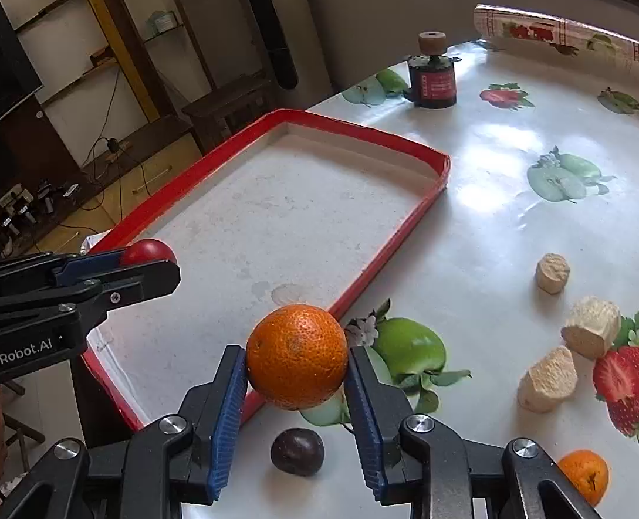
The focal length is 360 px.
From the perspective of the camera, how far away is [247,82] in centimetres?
154.5

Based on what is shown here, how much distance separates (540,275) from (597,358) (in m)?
0.069

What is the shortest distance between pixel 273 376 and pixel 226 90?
1719 mm

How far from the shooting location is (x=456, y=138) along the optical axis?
0.350m

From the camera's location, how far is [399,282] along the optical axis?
0.246 metres

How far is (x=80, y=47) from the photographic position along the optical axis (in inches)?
54.24

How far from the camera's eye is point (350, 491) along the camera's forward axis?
16.1 centimetres

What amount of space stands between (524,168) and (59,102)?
2141mm

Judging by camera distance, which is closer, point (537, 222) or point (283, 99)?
point (537, 222)

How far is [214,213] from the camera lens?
322mm

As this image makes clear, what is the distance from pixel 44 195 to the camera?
58.53 inches

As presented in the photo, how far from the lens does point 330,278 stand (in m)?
0.254

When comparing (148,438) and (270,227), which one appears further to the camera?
(270,227)

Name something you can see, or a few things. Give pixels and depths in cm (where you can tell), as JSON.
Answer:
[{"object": "small orange", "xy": [584, 475]}, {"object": "large orange", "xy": [297, 365], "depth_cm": 10.9}, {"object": "dark plum", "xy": [297, 450], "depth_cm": 16.4}, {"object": "worktop", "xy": [577, 241], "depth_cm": 22.9}]

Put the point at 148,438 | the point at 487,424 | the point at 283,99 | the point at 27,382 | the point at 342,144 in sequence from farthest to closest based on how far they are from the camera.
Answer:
the point at 283,99 > the point at 27,382 > the point at 342,144 > the point at 487,424 > the point at 148,438

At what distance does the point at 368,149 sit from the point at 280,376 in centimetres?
27.5

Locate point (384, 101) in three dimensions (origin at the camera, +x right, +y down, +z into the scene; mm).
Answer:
(86, -203, 429)

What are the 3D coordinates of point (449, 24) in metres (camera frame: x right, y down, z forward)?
(0.600, -1.039, 1.289)
